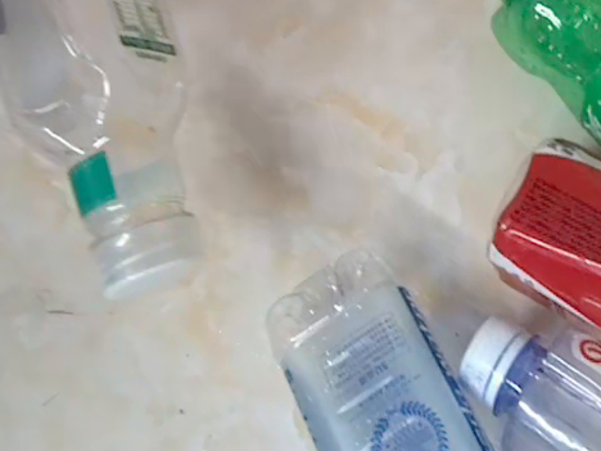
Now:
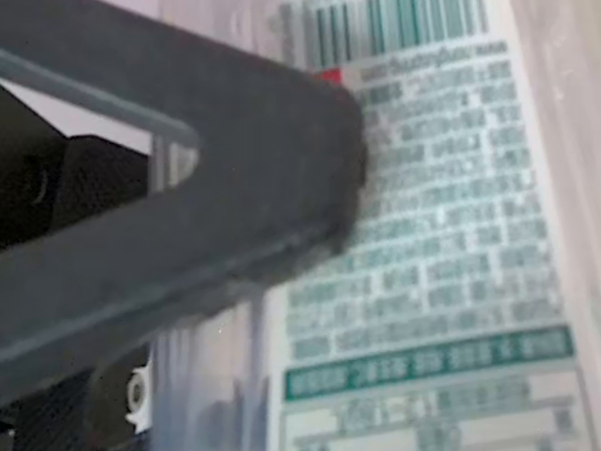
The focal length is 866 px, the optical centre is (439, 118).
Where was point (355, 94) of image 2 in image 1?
moved
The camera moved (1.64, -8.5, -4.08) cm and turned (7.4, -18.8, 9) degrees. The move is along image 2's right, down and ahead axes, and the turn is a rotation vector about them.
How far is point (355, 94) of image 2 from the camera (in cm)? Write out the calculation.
Same point in image 1: it moved, so can't triangulate
Depth ≈ 8.8 cm
